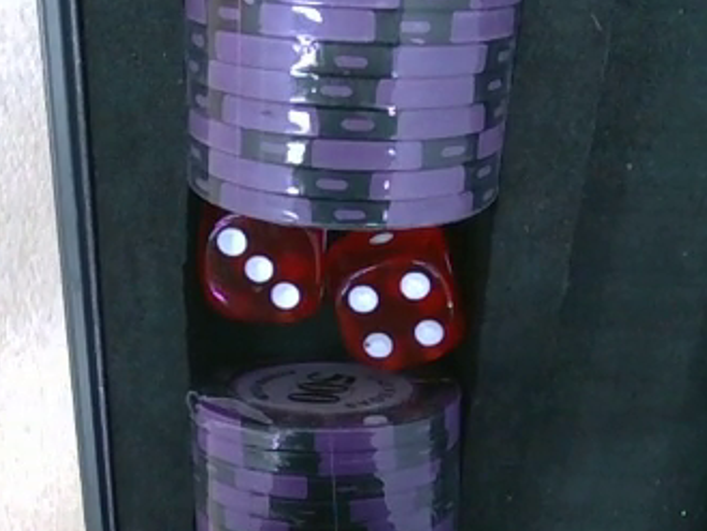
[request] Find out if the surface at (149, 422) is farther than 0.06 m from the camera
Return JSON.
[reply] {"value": true}
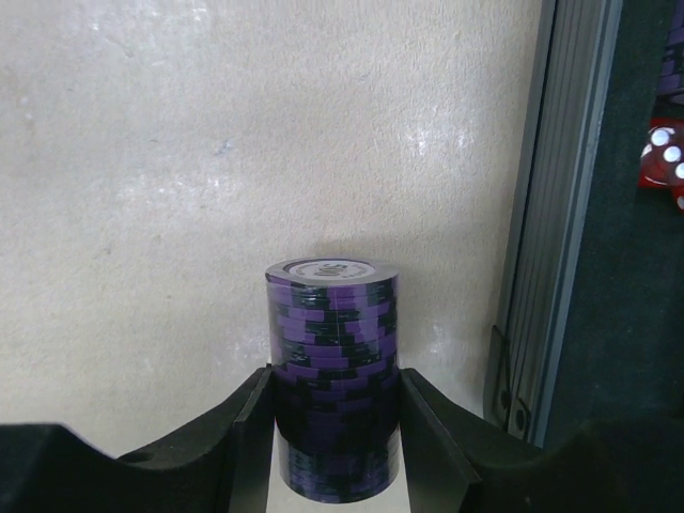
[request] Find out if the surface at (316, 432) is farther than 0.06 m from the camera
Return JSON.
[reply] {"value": true}
